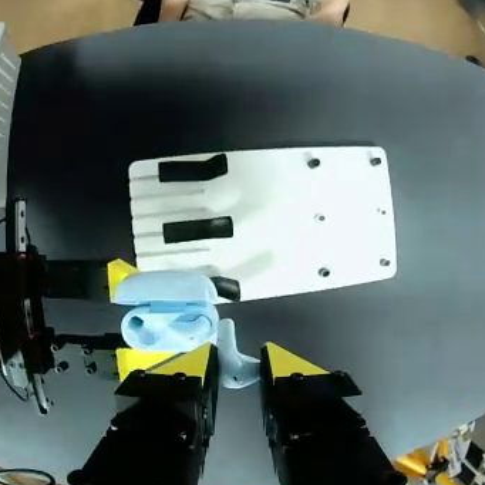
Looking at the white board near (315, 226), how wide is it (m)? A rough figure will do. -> ~0.16 m
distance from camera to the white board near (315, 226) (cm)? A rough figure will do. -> ~32 cm
